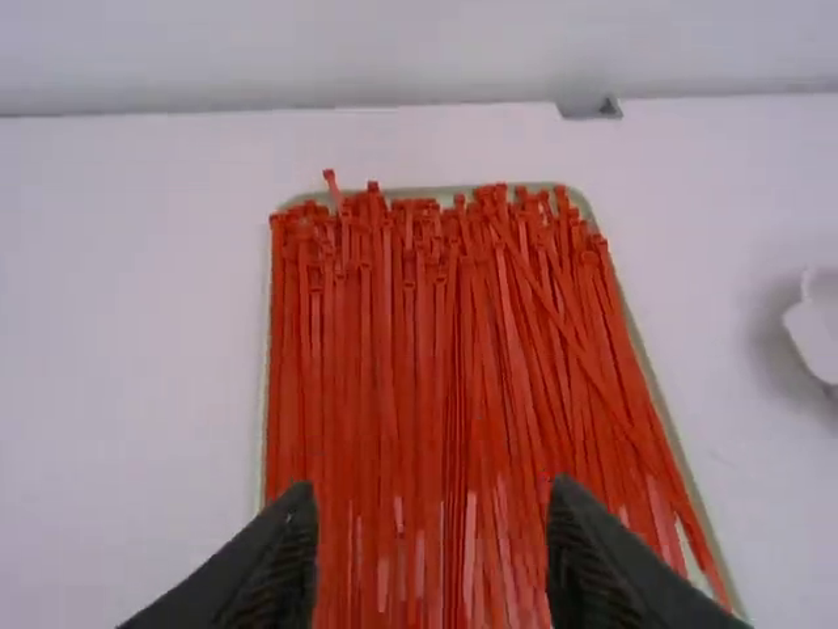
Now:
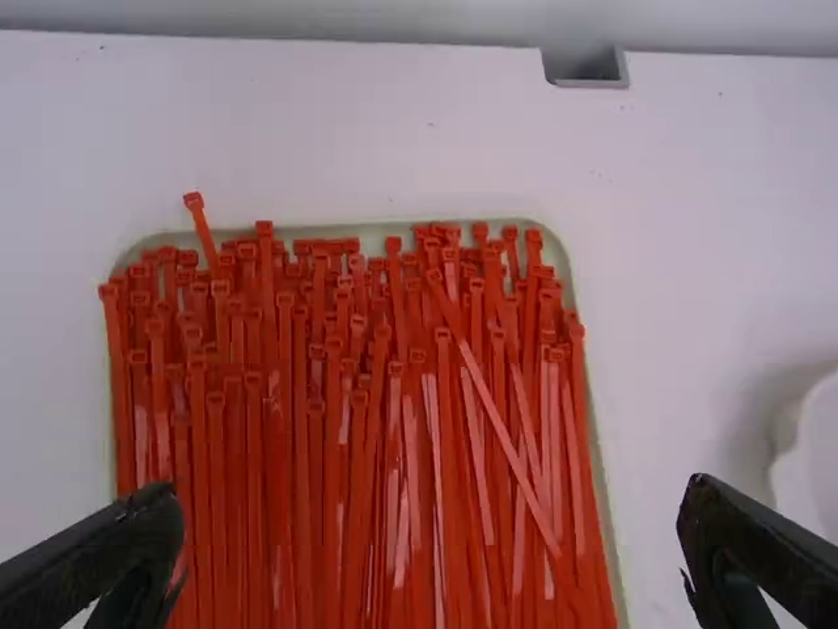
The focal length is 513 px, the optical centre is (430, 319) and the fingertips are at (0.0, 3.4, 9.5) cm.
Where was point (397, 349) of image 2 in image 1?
[465, 251]
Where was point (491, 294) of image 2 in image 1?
[533, 222]
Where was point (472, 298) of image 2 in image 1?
[518, 224]
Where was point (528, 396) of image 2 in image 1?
[568, 285]
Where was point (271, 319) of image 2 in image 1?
[377, 234]
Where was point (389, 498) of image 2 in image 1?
[465, 343]
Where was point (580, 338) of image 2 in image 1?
[605, 249]
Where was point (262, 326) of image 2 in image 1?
[371, 238]
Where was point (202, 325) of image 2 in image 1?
[331, 239]
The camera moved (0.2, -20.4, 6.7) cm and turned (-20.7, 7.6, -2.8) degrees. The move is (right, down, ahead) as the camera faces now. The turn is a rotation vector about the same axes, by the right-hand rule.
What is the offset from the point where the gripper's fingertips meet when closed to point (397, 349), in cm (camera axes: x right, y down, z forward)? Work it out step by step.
Match in image 1: (465, 251)
Lens distortion: small
Without the rotation = (465, 251) rotated by (20.7, -7.6, 2.8) degrees = (405, 44)
Parallax in y = 44 - 349 = -305 px
Pixels from centre = 44 - 319 = -275 px
Depth = (focal length · move down - pixels from centre · move ahead) / parallax = (513 · (-20.4) - (-275) · 6.7) / (-305) = (-10465.2 - (-1842.5)) / (-305) = -8622.7 / (-305) = 28.3 cm
Right of the camera = (x - centre x) · depth / focal length = (397 - 430) · 28.3 / 513 = -1.8 cm
Down from the camera = (y - centre y) · depth / focal length = (349 - 319) · 28.3 / 513 = 1.7 cm
From the fingertips = (right, down, depth) - fingertips = (-1.8, 1.7, 28.3) - (0.0, 3.4, 9.5) = (-1.8, -1.7, 18.8) cm
Is that point where the fingertips would close? no
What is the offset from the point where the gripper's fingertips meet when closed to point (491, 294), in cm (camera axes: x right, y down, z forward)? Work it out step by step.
Match in image 1: (533, 222)
Lens distortion: small
Without the rotation = (533, 222) rotated by (20.7, -7.6, 2.8) degrees = (483, 15)
Parallax in y = 15 - 294 = -279 px
Pixels from centre = 15 - 319 = -304 px
Depth = (focal length · move down - pixels from centre · move ahead) / parallax = (513 · (-20.4) - (-304) · 6.7) / (-279) = (-10465.2 - (-2036.8)) / (-279) = -8428.4 / (-279) = 30.2 cm
Right of the camera = (x - centre x) · depth / focal length = (491 - 430) · 30.2 / 513 = 3.6 cm
Down from the camera = (y - centre y) · depth / focal length = (294 - 319) · 30.2 / 513 = -1.5 cm
From the fingertips = (right, down, depth) - fingertips = (3.6, -1.5, 30.2) - (0.0, 3.4, 9.5) = (3.6, -4.9, 20.7) cm
Is that point where the fingertips would close? no
